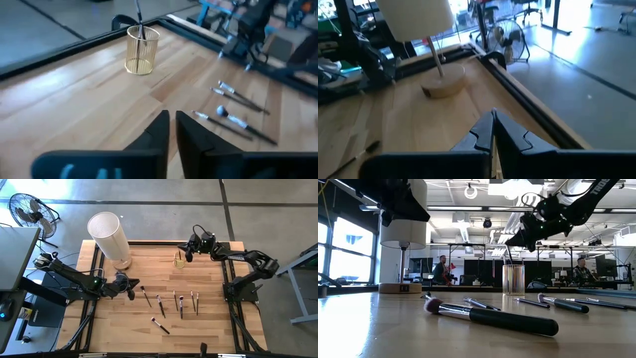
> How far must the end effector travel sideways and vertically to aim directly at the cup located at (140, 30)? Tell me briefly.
Just 2.3 in to the left and 2.4 in up.
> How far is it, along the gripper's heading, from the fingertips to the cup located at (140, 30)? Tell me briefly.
Around 12.4 in forward.
